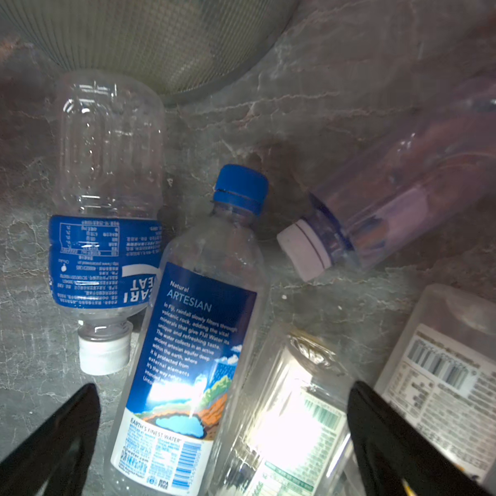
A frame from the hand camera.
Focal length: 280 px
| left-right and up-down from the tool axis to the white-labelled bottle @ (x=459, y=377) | Right 0.119 m, then down 0.030 m. |
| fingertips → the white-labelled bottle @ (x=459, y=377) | 0.126 m. |
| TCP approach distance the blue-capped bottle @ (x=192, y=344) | 0.040 m. |
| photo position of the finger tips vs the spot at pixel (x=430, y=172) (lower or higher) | Lower. |
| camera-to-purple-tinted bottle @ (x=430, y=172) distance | 0.138 m. |
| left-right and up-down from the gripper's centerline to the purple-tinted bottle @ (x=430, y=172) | Right 0.105 m, then up 0.054 m. |
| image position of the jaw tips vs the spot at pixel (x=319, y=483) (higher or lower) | Higher. |
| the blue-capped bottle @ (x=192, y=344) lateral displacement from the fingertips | Left 0.012 m. |
